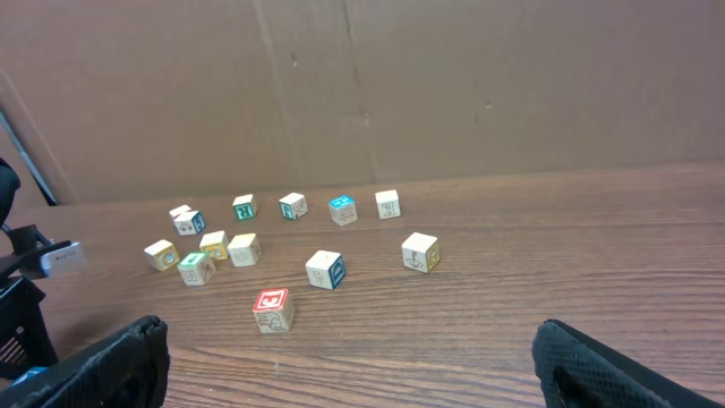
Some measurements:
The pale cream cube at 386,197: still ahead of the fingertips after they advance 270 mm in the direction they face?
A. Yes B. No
A
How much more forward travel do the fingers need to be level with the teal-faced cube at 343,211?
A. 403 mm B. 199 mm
A
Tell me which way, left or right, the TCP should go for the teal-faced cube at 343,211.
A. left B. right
A
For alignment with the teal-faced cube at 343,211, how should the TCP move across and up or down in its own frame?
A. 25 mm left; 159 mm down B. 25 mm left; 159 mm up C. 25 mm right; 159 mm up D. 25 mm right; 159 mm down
A
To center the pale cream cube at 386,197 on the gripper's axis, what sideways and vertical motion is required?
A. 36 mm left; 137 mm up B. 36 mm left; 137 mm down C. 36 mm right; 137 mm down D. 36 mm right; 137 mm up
C
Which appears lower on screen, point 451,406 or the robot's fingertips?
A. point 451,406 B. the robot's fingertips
A
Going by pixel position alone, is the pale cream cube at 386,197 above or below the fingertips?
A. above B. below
A
